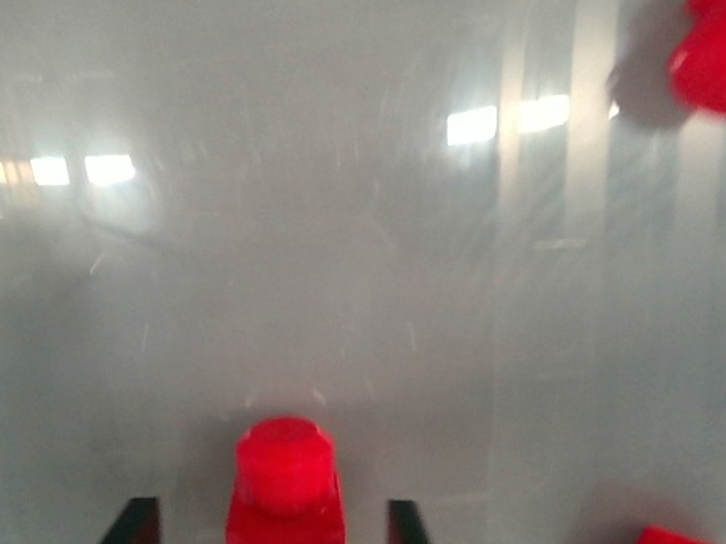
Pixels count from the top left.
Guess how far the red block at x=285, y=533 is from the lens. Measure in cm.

14.8

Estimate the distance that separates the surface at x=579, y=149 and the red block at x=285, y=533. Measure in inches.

5.0

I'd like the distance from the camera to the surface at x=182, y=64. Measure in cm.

16.1

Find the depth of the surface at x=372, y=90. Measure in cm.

16.6

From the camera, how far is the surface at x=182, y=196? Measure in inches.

6.5

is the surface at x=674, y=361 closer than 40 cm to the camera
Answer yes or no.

yes

